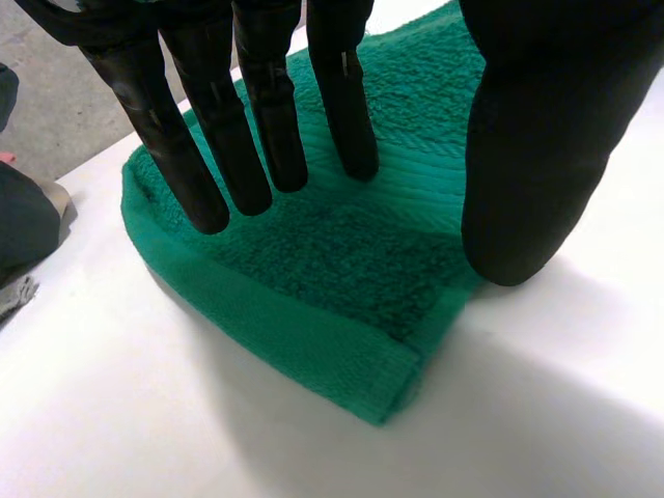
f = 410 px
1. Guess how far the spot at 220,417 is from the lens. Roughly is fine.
about 116 mm
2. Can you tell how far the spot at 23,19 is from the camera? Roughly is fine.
about 453 mm
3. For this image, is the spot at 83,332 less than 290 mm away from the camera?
yes
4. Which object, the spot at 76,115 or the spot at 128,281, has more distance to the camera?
the spot at 76,115
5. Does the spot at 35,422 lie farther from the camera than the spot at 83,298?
no
